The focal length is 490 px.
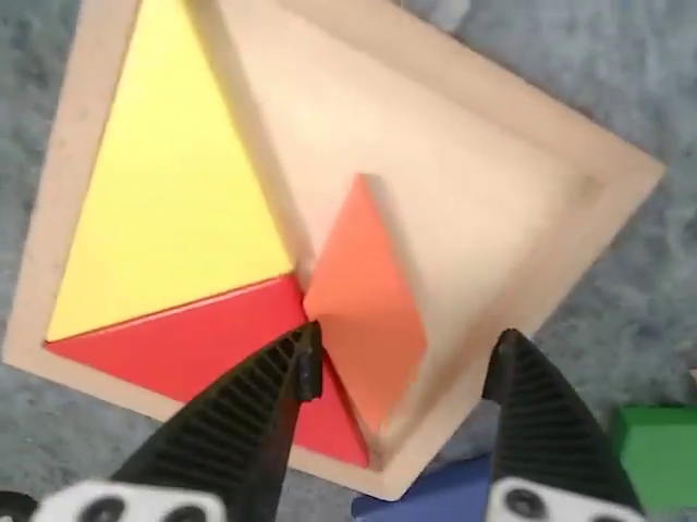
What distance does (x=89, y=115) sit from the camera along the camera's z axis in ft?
0.38

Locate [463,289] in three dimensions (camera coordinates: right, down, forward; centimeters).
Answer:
(3.5, 1.0, 14.4)

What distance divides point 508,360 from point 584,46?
75 mm

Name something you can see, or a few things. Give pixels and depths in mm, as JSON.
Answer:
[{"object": "yellow triangle", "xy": [163, 185], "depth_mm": 125}, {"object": "orange triangle", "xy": [364, 303], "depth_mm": 141}, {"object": "square wooden tray", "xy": [567, 143], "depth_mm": 124}, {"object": "red triangle", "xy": [186, 347], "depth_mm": 145}]

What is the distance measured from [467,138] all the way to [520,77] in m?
0.02

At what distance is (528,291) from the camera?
0.14 meters

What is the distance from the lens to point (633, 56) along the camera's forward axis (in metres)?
0.12

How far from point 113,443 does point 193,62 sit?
126 mm

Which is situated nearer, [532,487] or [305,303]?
[532,487]

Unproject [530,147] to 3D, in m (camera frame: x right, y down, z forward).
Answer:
(0.048, -0.027, 0.126)

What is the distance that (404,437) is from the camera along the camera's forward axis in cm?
16.4

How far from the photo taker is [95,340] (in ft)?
0.47

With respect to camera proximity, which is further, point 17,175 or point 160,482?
point 17,175

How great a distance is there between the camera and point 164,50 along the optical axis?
111 millimetres

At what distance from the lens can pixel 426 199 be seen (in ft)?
0.43

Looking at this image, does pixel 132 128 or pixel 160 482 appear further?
pixel 132 128

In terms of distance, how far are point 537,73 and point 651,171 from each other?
0.131ft

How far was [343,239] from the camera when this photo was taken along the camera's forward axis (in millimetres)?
132
